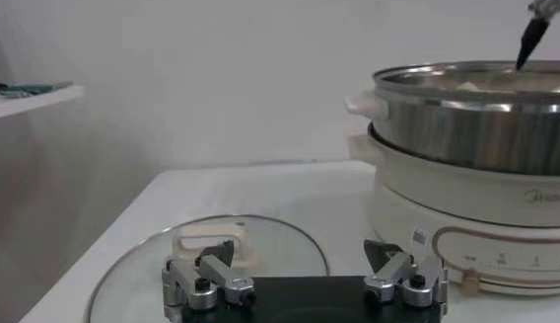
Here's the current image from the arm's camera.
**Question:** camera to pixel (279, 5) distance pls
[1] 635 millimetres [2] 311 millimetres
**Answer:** 1

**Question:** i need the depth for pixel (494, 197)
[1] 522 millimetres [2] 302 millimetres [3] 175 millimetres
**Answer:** 2

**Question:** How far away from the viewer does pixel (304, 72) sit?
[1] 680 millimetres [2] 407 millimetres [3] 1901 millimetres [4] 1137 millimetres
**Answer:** 1

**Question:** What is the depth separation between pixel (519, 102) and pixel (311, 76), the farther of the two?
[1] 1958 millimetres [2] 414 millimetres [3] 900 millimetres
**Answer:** 2

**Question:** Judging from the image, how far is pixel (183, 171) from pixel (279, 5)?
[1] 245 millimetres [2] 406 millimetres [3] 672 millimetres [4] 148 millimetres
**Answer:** 2

